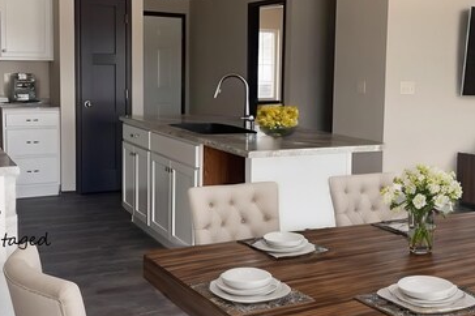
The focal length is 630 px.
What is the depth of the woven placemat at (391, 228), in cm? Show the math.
Edge pixels: (373, 223), (408, 231)
True span ≈ 14.2 cm
Apparent span = √((408 − 373)² + (231 − 223)²) = 36 px
Distance from the camera = focal length × true span / apparent span = 630 × 14.2 / 36 = 248.5 cm
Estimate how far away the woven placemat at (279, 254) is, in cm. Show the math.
Edge pixels: (243, 243), (328, 250)
True span ≈ 29.0 cm
Apparent span = √((328 − 243)² + (250 − 243)²) = 85 px
Distance from the camera = focal length × true span / apparent span = 630 × 29.0 / 85 = 214.9 cm
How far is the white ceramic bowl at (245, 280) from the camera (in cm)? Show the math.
Edge pixels: (218, 278), (273, 278)
True span ≈ 15.0 cm
Apparent span = 273 − 218 = 55 px
Distance from the camera = focal length × true span / apparent span = 630 × 15.0 / 55 = 171.8 cm
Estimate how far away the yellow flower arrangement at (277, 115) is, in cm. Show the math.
Edge pixels: (256, 116), (299, 116)
True span ≈ 26.7 cm
Apparent span = 299 − 256 = 43 px
Distance from the camera = focal length × true span / apparent span = 630 × 26.7 / 43 = 391.2 cm
